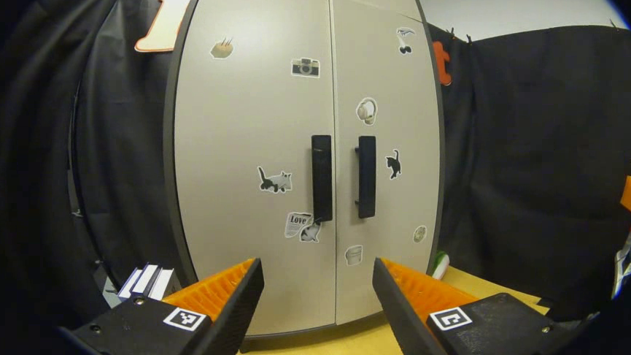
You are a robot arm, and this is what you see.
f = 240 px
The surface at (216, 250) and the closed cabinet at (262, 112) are 236 mm apart.
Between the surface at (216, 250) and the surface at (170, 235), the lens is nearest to the surface at (216, 250).
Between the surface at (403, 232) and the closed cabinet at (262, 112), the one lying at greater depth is the surface at (403, 232).
